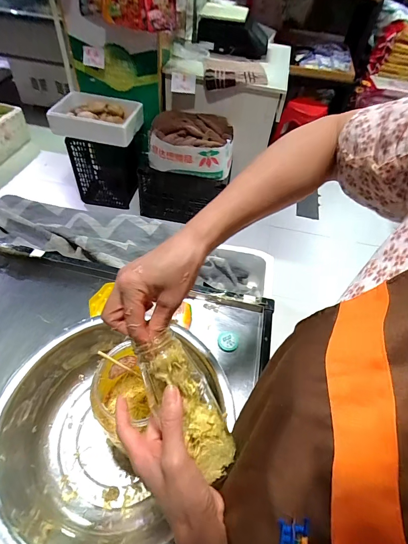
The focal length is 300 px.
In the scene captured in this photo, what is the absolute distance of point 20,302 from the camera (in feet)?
2.40

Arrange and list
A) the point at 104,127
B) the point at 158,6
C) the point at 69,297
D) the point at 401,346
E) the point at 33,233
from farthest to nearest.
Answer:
1. the point at 104,127
2. the point at 158,6
3. the point at 33,233
4. the point at 69,297
5. the point at 401,346

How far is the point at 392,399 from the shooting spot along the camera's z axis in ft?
0.54

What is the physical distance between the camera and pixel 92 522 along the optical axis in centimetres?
49.4

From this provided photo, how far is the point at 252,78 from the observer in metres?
1.98

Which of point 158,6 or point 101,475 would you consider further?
point 158,6

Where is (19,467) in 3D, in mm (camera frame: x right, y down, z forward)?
(-308, 327, 509)

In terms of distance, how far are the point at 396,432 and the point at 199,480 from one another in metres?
0.18

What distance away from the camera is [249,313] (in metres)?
0.80

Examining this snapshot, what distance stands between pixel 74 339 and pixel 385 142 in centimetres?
57.9

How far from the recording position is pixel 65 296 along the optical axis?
76.2 centimetres

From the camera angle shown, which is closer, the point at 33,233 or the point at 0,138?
the point at 33,233

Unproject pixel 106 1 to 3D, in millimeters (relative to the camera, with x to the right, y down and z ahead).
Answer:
(-416, -1156, 1303)

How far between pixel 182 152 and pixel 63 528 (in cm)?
173.0

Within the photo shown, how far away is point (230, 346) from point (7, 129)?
230.1 cm

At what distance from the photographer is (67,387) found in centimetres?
61.5

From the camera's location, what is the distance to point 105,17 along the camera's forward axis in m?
1.38

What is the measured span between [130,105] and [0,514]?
2.00 m

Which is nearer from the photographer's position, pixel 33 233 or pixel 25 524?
pixel 25 524

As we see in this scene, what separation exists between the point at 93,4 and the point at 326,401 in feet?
5.86

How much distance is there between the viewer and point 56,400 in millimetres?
597

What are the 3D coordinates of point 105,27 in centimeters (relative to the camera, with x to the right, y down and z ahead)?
(-46.3, -114.6, 142.6)

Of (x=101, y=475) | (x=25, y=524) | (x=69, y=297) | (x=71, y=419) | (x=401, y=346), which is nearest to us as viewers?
(x=401, y=346)
